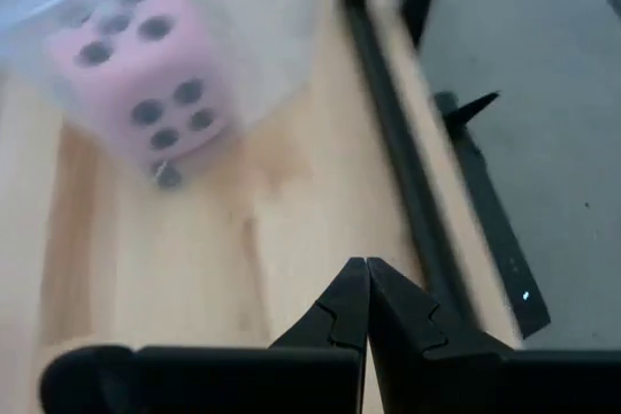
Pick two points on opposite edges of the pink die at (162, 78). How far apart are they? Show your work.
Actual size ≈ 7.8 cm
Endpoints: (90, 124), (213, 47)
Size in the image = √((213 - 90)² + (124 - 47)²) = 145 px
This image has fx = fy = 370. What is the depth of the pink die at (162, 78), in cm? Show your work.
Distance = focal length · actual size / size in the image = 370 · 7.8 / 145 = 19.9 cm
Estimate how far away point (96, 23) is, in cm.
19.8
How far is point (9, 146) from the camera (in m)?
0.266
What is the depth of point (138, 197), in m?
0.250
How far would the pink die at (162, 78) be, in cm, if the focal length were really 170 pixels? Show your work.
Distance = focal length · actual size / size in the image = 170 · 7.8 / 145 = 9.1 cm
